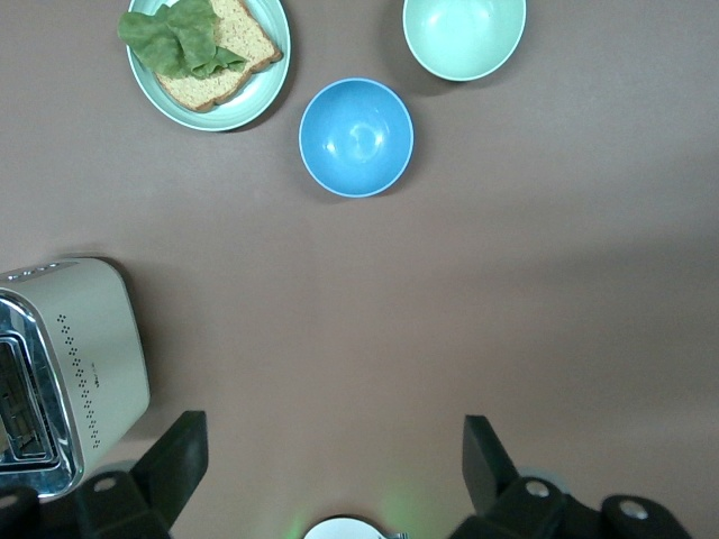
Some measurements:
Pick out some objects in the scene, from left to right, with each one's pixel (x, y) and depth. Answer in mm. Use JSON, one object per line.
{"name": "white toaster", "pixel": [73, 376], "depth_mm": 482}
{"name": "green lettuce leaf", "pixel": [178, 40], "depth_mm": 508}
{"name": "bread slice", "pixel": [236, 29], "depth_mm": 513}
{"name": "mint green plate", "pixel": [264, 87], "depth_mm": 544}
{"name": "blue bowl", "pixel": [356, 135], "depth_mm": 549}
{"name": "mint green bowl", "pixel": [453, 39], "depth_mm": 522}

